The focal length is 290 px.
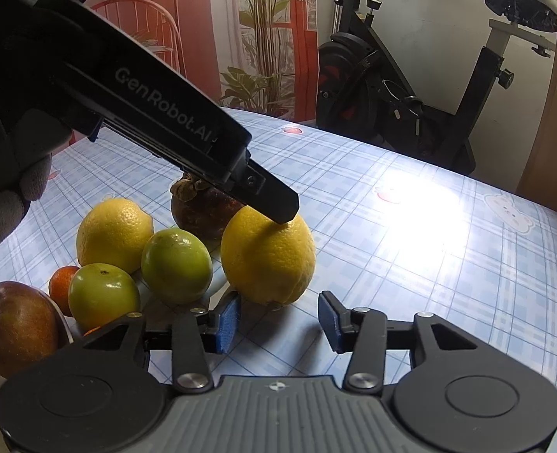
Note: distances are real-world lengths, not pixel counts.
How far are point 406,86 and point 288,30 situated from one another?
45.2cm

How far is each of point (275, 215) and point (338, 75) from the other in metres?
1.106

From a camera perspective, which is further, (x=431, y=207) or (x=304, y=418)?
(x=431, y=207)

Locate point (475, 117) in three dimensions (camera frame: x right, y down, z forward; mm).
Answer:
(544, -300, 626)

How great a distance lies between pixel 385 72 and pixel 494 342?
0.961 m

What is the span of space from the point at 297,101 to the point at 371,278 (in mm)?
1016

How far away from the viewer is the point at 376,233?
0.725 ft

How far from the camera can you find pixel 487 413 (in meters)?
0.037

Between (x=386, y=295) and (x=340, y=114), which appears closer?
(x=386, y=295)

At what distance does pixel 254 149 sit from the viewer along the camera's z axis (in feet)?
1.121

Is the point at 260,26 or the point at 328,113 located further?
the point at 328,113

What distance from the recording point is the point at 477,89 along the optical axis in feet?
1.883

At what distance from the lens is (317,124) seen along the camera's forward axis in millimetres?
1238

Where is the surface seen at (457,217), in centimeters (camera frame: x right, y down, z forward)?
(16.3, -0.8, 23.0)

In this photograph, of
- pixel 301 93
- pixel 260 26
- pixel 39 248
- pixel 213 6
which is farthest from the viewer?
pixel 301 93

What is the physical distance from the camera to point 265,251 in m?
0.130

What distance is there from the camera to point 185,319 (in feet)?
0.288

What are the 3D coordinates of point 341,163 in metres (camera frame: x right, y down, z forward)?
(0.069, -0.069, 0.308)

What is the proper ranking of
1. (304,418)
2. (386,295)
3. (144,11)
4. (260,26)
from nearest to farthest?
(304,418) < (386,295) < (144,11) < (260,26)

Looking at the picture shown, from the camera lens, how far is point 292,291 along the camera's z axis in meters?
0.136

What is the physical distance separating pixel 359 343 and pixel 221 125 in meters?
0.074

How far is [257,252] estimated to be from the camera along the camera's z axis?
13.0 centimetres

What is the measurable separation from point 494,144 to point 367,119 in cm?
53.1
